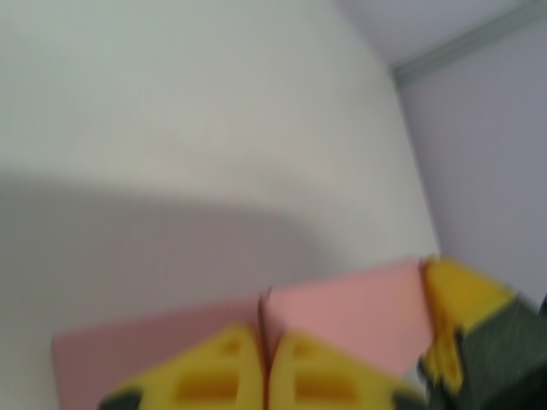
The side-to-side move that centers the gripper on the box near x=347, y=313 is 2.4 centimeters right.
